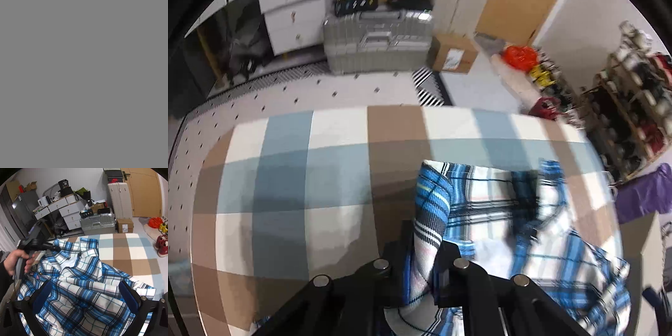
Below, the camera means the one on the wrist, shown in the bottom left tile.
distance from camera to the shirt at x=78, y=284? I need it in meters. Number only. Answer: 0.171
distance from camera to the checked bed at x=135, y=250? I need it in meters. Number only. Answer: 0.246
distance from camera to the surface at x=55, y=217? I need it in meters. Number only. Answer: 1.654
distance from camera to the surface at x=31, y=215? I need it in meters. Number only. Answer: 1.271
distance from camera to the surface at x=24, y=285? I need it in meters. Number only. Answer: 0.229
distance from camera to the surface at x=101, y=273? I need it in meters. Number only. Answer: 0.208
